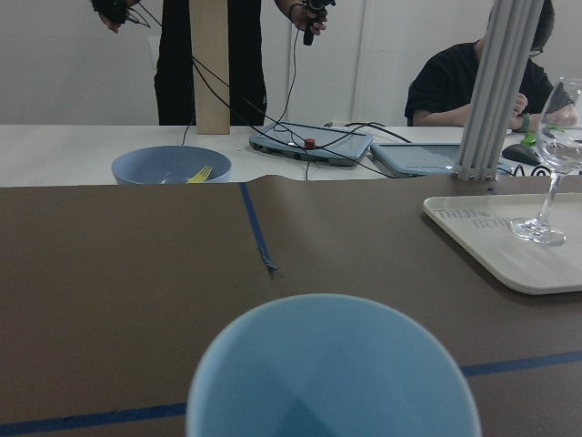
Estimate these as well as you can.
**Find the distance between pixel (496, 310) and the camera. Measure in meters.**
0.412 m

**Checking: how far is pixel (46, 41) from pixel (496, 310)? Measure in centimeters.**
244.1 cm

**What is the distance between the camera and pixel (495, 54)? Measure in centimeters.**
62.3 cm

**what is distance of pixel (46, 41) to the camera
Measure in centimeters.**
212.1 cm

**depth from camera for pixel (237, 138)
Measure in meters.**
1.167 m

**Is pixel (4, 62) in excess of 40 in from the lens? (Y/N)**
Y

